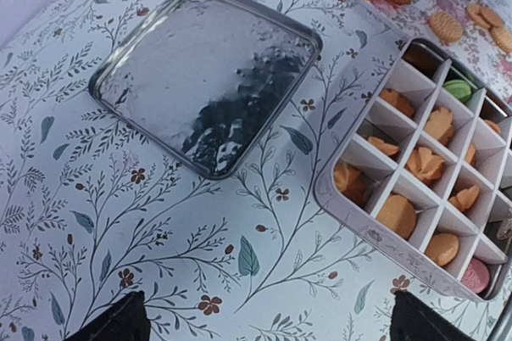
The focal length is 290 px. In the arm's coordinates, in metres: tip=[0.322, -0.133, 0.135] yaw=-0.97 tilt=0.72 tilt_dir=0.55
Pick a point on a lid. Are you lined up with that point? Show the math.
Lid: at (204, 75)
Where the gripper would land, going straight down: (262, 274)
Offset right in the image ≈ -0.057 m
Offset up in the image ≈ 0.179 m
Image right, in the arm's axes = (cos(yaw), sin(yaw)) = (cos(-0.97), sin(-0.97)) = (0.565, -0.825)
Image up, in the arm's axes = (-sin(yaw), cos(yaw)) = (0.825, 0.565)
Move = offset right × image right + offset up × image up = -0.057 × (0.565, -0.825) + 0.179 × (0.825, 0.565) = (0.115, 0.148) m
Goal = tip + move = (0.322, -0.133) + (0.115, 0.148) = (0.437, 0.015) m
Length of the move = √(0.115² + 0.148²) = 0.187 m
Lined up (within 0.02 m)? 0.187 ≥ 0.02, so no
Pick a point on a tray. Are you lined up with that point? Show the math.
Tray: at (507, 157)
Where the gripper would land, going straight down: (262, 274)
Offset right in the image ≈ 0.230 m
Offset up in the image ≈ 0.088 m
Image right, in the arm's axes = (cos(yaw), sin(yaw)) = (cos(-0.97), sin(-0.97)) = (0.565, -0.825)
Image up, in the arm's axes = (-sin(yaw), cos(yaw)) = (0.825, 0.565)
Move = offset right × image right + offset up × image up = 0.230 × (0.565, -0.825) + 0.088 × (0.825, 0.565) = (0.203, -0.140) m
Goal = tip + move = (0.322, -0.133) + (0.203, -0.140) = (0.525, -0.273) m
Length of the move = √(0.203² + (-0.140)²) = 0.247 m
Lined up (within 0.02 m)? 0.247 ≥ 0.02, so no
